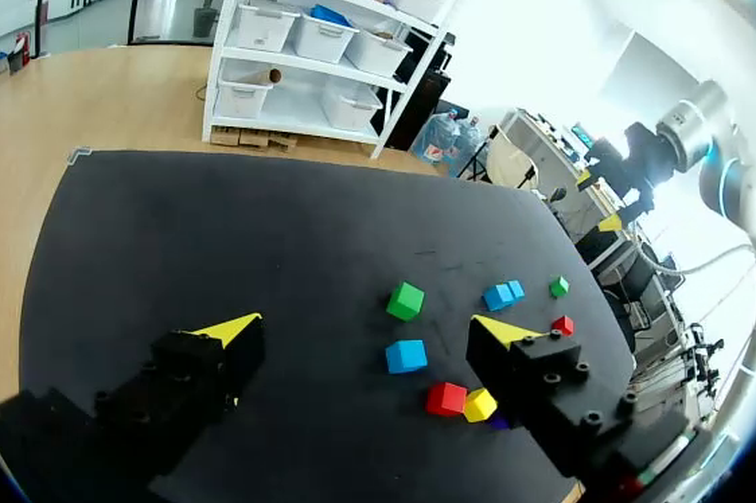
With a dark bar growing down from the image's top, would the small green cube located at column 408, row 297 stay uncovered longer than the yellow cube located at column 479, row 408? no
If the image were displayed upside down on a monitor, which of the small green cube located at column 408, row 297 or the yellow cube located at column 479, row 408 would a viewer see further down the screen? the small green cube
